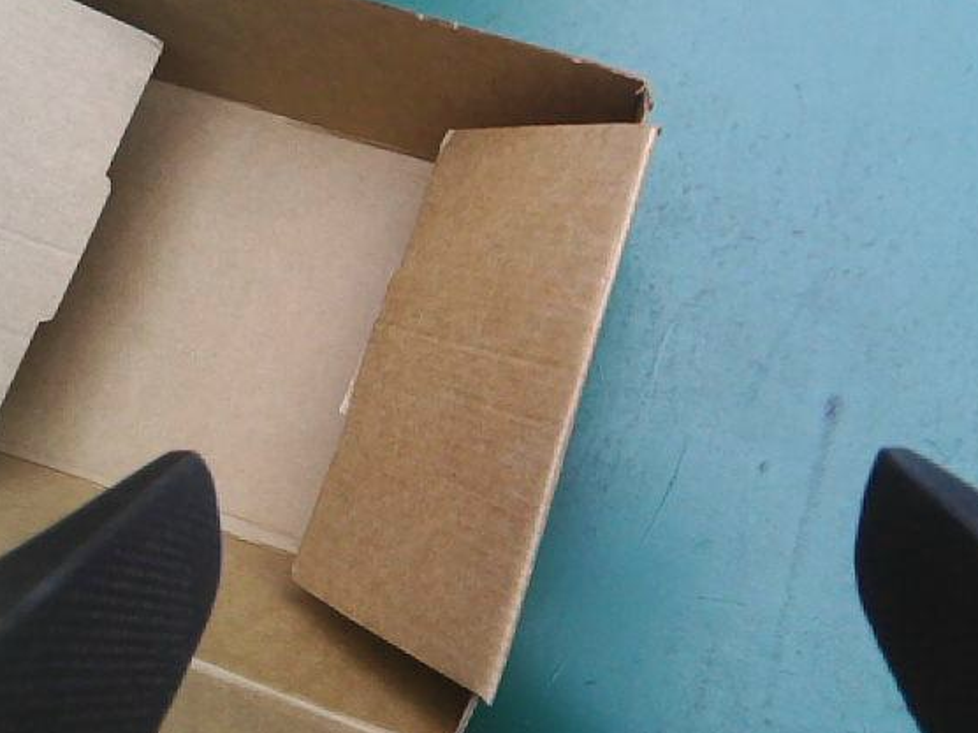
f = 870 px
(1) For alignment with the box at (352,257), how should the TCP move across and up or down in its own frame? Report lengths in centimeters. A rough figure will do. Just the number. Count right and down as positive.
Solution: -8, 5
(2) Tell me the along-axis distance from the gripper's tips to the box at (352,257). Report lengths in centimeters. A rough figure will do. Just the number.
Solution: 26
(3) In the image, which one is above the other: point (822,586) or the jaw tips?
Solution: the jaw tips
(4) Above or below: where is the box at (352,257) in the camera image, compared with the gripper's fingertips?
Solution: above
